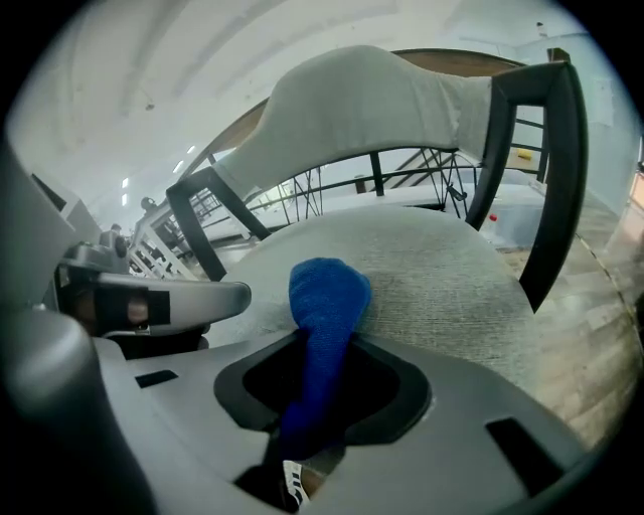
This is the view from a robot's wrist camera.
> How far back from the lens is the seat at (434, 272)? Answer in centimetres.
12.7 centimetres
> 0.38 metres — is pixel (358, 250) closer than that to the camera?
yes
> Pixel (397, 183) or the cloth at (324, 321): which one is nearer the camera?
the cloth at (324, 321)
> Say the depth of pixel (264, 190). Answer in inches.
13.2 inches
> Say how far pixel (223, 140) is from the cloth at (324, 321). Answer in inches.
25.5 inches
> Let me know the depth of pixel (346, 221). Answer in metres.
0.264 metres
